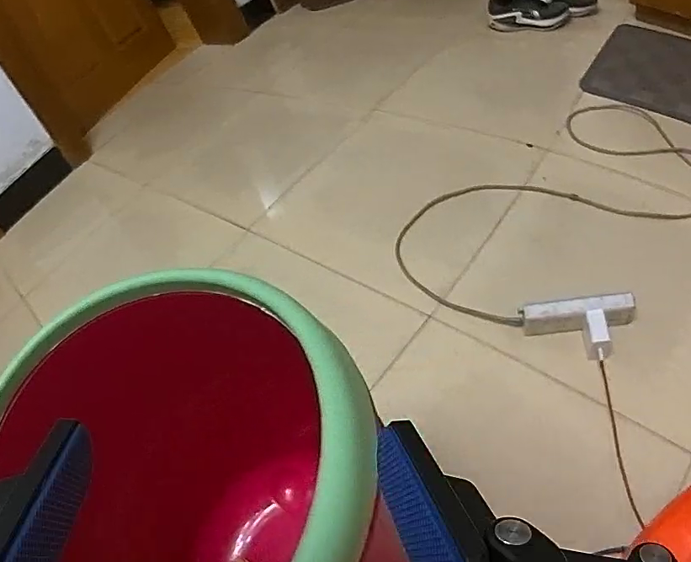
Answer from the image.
**Question:** Tell me if pixel (x=380, y=182) is farther away than pixel (x=165, y=124). Write 1 for yes and 0 for no.
**Answer:** 0

**Question:** pixel (x=278, y=103) further from lens than pixel (x=299, y=233)
Write 1 for yes and 0 for no.
**Answer:** 1

**Question:** Quick check: how far is pixel (x=31, y=535) from pixel (x=178, y=106)?
**Answer:** 1913 mm

